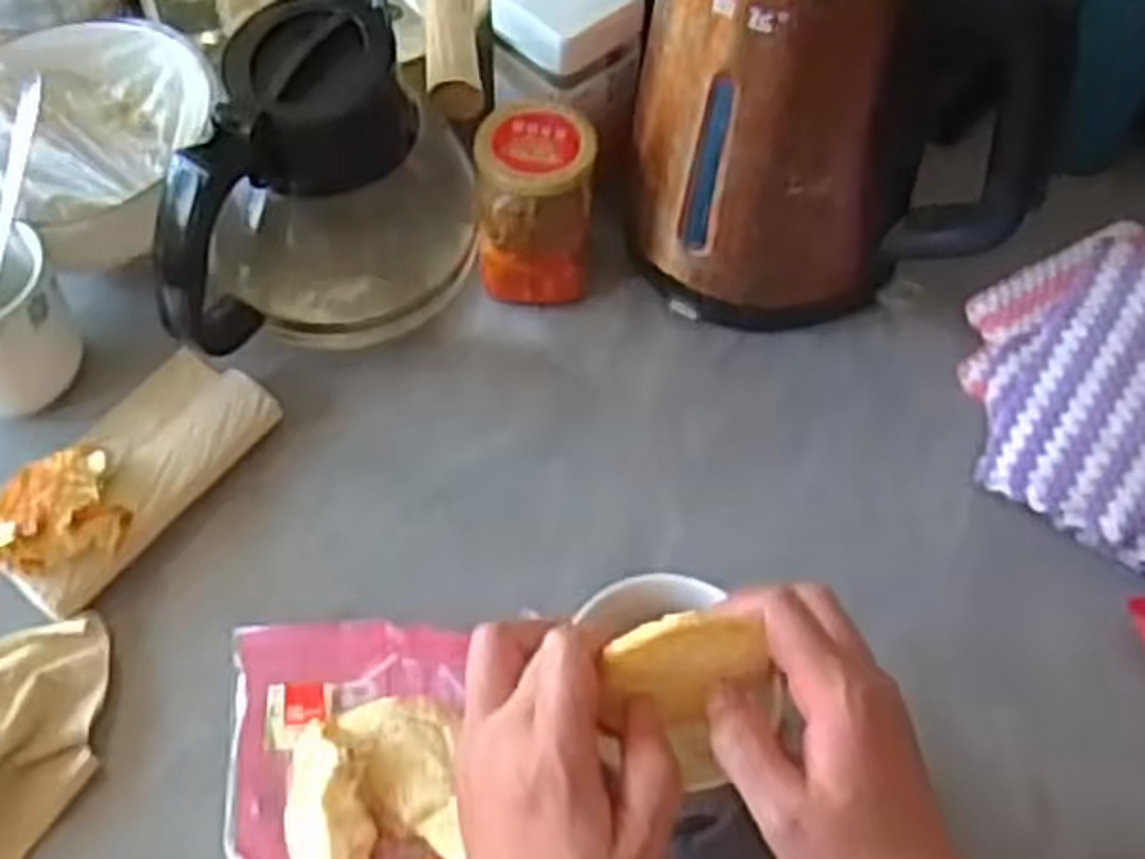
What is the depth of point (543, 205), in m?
0.643
